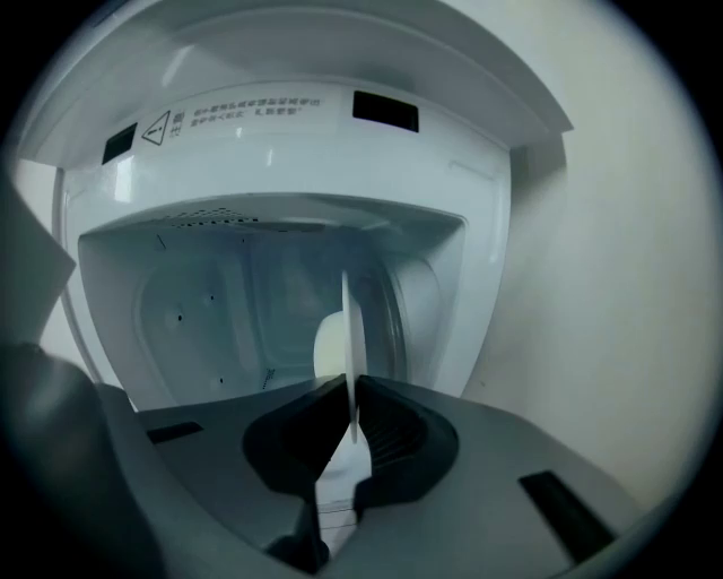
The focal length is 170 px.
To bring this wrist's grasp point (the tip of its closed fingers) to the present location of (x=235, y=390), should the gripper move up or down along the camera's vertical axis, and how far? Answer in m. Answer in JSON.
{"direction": "down", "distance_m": 0.099}

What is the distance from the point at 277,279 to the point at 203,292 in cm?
12.4

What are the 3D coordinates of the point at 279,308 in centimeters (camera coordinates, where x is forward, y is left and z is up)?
(29.3, 15.0, -3.4)

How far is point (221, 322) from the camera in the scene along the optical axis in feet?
0.632

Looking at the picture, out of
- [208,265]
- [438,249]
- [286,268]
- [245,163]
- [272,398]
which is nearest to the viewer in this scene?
[245,163]

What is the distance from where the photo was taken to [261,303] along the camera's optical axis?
0.916 ft

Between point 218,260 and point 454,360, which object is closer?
point 454,360

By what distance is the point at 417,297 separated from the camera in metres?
0.104

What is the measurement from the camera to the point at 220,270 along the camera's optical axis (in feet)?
0.616

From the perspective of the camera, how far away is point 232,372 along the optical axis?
0.665 feet

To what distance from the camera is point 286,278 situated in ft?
0.914

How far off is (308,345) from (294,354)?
0.127 ft

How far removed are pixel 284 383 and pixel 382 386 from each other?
0.990 ft

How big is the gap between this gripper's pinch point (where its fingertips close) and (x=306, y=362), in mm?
276

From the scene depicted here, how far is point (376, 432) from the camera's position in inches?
3.22

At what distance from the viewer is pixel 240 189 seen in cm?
4.1

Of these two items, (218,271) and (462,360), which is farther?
(218,271)

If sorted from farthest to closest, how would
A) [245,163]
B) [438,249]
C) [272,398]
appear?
1. [438,249]
2. [272,398]
3. [245,163]

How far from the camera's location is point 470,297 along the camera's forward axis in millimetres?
76

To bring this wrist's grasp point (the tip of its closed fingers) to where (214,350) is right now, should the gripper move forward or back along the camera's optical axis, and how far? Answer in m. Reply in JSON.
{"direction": "forward", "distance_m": 0.066}

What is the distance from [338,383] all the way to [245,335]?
9.48 inches

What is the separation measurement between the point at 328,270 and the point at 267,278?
0.350 ft

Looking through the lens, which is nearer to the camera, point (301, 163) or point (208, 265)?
point (301, 163)

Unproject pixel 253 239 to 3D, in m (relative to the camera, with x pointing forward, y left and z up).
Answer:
(0.234, 0.169, 0.078)

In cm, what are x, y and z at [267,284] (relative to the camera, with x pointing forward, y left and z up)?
(27.3, 16.4, 0.9)

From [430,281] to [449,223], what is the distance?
0.033 m

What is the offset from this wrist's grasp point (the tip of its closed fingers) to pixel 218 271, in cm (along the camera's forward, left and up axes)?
(7.7, 18.0, 7.6)
